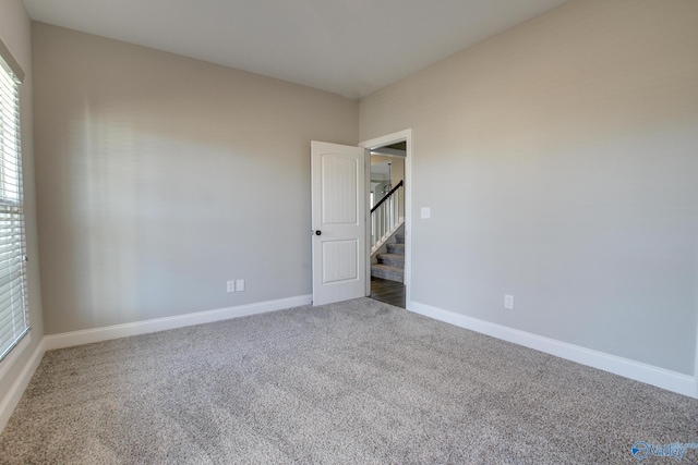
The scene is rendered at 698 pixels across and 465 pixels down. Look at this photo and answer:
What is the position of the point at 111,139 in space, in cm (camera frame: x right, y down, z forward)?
(-212, -83, 284)

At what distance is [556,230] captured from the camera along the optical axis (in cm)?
252

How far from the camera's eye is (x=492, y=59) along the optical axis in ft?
9.43

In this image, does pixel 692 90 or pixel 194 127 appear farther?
pixel 194 127

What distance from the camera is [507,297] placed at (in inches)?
112

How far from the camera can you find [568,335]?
2.48m

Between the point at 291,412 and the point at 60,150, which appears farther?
the point at 60,150

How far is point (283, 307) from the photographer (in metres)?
3.83

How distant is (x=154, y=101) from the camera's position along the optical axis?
3.02 meters

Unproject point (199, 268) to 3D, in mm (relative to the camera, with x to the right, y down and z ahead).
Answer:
(-1551, 372, 3291)

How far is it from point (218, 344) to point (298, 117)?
2700mm

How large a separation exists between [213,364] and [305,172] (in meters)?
2.40

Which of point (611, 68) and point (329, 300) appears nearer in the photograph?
point (611, 68)

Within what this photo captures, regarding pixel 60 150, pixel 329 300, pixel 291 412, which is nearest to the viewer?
pixel 291 412

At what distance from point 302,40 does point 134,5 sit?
1291 millimetres

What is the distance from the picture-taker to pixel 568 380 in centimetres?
215

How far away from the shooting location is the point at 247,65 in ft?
11.1

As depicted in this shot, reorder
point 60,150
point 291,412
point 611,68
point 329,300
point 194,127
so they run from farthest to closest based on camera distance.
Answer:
point 329,300 → point 194,127 → point 60,150 → point 611,68 → point 291,412

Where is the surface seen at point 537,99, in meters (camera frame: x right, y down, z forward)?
(1.54, -1.09, 2.60)

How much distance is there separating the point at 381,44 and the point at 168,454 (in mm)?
3347

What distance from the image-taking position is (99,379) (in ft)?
7.16

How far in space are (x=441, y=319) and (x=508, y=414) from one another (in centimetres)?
162

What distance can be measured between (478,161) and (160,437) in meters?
3.12
